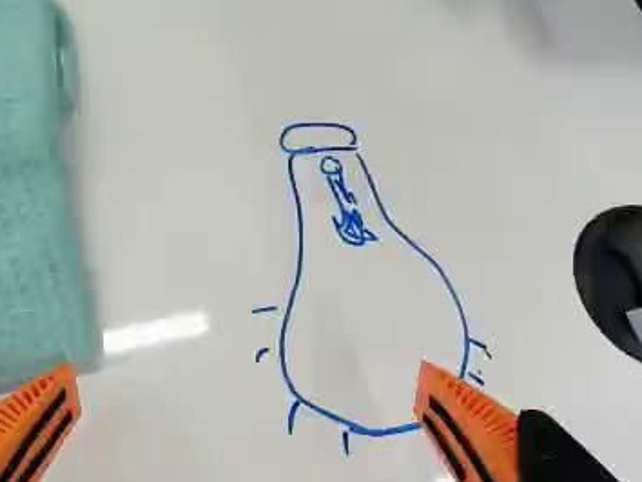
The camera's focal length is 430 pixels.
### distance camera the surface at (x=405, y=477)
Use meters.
0.195 metres.

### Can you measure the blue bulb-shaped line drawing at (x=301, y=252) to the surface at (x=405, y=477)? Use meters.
I get 0.114 metres.

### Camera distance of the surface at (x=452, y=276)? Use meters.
Approximately 0.238 metres.

